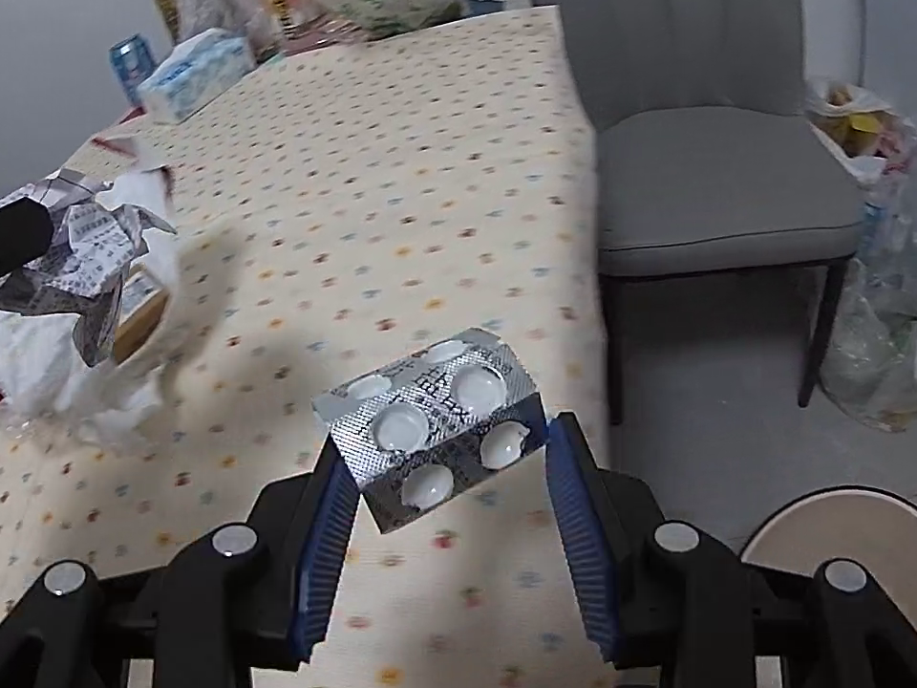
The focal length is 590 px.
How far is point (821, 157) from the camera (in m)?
0.779
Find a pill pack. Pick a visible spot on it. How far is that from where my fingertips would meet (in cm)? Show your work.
Where the fingertips would meet: pixel (455, 441), depth: about 12.9 cm
Pill pack: pixel (437, 426), depth: about 11.4 cm
Ahead = object depth - fingertip depth = 11.4 - 12.9 = -1.5 cm
Right of the fingertips: about -0.4 cm
Down from the fingertips: about -0.7 cm
Straight-line distance = sqrt(ahead^2 + right^2 + down^2) = sqrt((-1.5)^2 + (-0.4)^2 + (-0.7)^2) = 1.7 cm
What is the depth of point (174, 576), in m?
0.066
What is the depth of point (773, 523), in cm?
43.8
